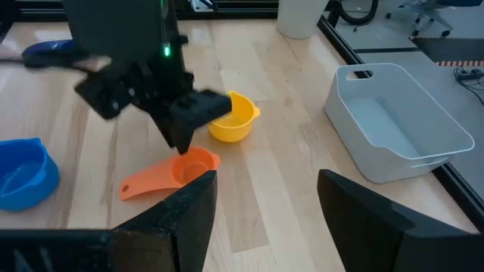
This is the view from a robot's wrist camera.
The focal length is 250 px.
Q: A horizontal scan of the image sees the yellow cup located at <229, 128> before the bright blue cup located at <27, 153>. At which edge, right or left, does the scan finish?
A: Left.
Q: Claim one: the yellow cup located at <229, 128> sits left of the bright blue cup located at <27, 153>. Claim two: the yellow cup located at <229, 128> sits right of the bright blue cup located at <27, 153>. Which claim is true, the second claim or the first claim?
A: The second claim.
